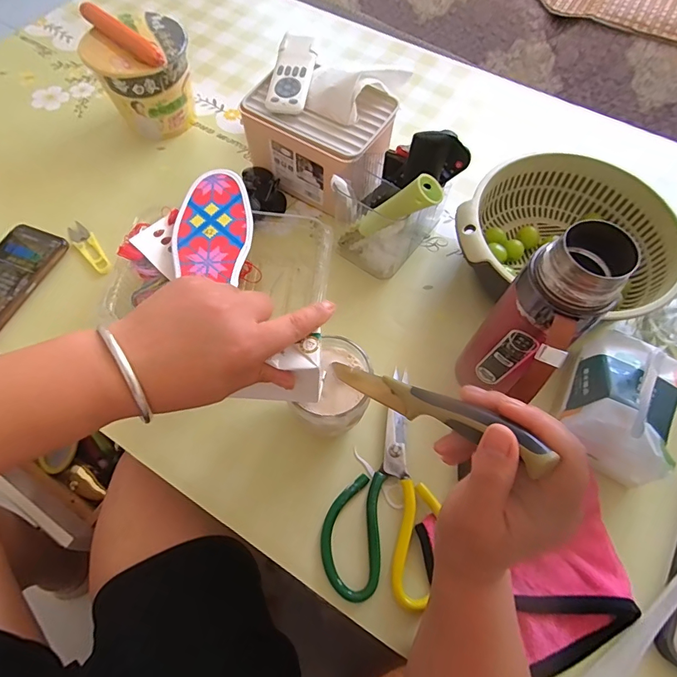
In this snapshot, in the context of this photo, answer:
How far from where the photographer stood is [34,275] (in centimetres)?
49.0

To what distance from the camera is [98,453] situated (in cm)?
67.7

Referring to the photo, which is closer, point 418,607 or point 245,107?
point 418,607

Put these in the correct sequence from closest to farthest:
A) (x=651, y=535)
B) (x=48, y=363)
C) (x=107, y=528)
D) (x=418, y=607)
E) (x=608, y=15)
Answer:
(x=48, y=363), (x=418, y=607), (x=651, y=535), (x=107, y=528), (x=608, y=15)

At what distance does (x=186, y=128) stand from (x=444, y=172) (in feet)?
1.33

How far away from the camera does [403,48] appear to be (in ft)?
2.33

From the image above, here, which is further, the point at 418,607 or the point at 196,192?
the point at 196,192

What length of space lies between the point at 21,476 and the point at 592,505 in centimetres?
76.2

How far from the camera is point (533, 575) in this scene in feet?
1.16

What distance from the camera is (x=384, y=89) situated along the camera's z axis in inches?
19.36

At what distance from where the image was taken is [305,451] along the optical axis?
41.9cm

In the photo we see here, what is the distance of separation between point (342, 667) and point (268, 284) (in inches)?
26.03

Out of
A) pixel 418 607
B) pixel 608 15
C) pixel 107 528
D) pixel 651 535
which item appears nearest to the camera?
pixel 418 607

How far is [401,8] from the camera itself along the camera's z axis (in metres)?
1.05

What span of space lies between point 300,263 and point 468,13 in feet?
2.97

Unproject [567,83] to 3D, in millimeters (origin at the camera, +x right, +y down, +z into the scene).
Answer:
(544, -606, 989)

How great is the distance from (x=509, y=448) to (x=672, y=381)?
0.27 metres

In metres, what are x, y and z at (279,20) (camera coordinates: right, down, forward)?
(-0.106, -0.575, 0.752)

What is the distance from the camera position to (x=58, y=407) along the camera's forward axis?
22.4 cm

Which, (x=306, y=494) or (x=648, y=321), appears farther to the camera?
(x=648, y=321)

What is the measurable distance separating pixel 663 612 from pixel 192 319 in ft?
1.40

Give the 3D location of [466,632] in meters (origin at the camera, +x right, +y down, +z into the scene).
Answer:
(0.084, 0.193, 0.273)

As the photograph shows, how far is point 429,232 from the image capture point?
53.4cm
